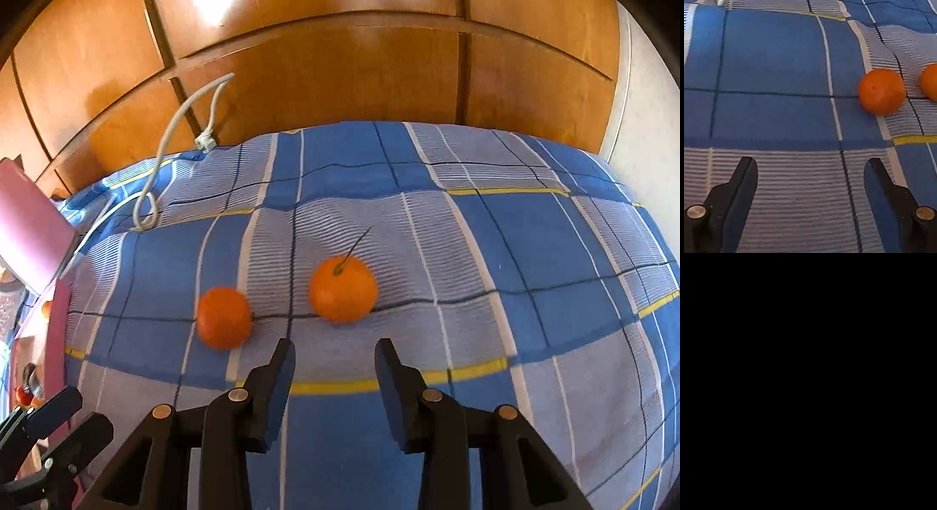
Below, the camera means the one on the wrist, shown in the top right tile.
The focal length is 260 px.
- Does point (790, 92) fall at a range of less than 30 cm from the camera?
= yes
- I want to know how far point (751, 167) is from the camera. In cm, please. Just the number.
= 11.3
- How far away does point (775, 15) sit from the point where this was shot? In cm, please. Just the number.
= 23.7
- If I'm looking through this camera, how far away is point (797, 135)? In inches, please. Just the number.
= 7.2
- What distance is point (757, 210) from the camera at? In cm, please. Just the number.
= 14.9
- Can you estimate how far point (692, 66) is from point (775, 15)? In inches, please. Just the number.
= 3.9
